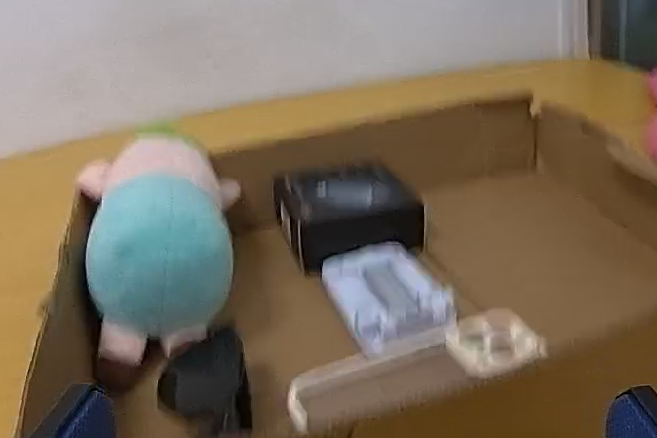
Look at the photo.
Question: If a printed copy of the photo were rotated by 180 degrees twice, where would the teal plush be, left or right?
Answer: left

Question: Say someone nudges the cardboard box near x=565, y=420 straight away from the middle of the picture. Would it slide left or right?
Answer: right

